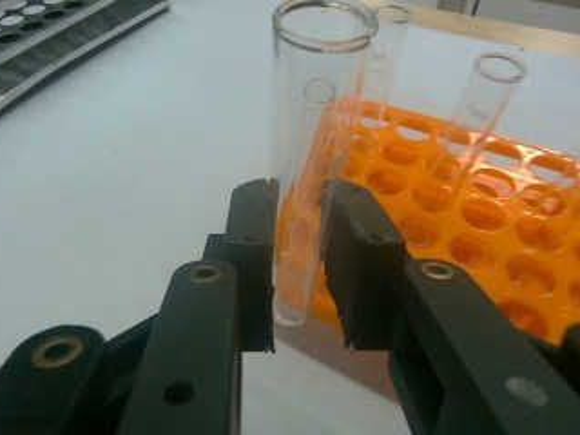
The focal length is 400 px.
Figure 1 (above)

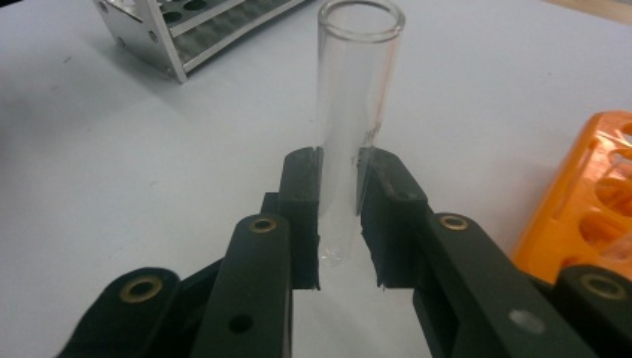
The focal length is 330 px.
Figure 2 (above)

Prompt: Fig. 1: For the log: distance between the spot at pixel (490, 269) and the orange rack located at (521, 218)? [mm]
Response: 33mm

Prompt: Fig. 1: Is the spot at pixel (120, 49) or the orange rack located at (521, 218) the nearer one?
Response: the orange rack located at (521, 218)

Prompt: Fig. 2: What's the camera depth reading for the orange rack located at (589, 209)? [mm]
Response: 128mm

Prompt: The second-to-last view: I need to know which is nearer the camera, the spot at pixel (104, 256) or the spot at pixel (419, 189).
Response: the spot at pixel (419, 189)

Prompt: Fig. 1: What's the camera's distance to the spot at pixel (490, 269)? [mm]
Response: 159mm

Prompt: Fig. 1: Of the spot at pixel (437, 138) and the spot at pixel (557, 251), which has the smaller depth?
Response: the spot at pixel (557, 251)

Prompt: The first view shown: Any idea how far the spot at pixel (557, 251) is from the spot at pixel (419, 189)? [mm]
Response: 59mm

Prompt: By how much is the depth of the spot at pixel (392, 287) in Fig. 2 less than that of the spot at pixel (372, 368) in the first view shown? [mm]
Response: 97mm

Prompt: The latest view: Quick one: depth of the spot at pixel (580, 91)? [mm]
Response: 244mm

